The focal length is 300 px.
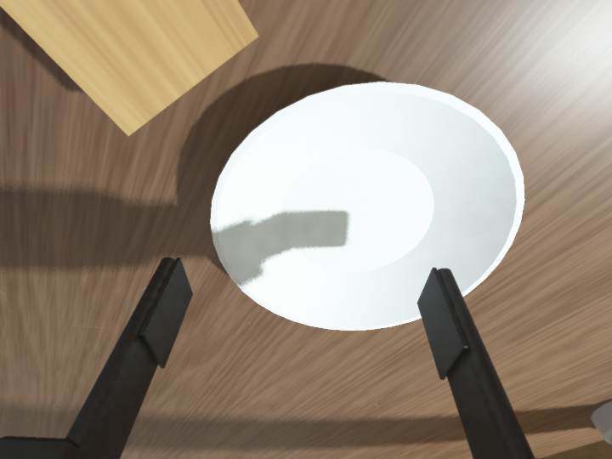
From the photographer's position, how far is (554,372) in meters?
0.258

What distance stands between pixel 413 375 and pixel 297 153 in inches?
9.09

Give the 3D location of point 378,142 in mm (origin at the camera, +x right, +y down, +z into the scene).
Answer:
(31, -38, 131)

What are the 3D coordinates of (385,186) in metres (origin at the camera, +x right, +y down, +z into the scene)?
(0.039, -0.021, 0.147)

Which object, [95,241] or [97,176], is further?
[95,241]

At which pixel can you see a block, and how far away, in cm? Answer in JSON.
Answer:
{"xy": [135, 47], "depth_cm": 7.9}

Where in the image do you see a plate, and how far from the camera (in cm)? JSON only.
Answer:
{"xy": [365, 204], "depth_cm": 15.4}

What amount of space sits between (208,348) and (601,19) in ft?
0.942

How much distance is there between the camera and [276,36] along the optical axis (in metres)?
0.114

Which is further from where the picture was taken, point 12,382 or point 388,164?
point 12,382

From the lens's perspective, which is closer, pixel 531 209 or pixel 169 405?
pixel 531 209

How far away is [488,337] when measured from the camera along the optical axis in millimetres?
229

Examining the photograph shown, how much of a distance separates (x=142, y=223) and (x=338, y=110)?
0.126m

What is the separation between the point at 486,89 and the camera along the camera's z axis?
0.123 meters

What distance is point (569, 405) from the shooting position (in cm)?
29.5

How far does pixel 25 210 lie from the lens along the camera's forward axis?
166 mm

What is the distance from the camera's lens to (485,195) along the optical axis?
13.4cm

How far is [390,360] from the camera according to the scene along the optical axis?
252 millimetres

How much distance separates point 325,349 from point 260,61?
8.18 inches
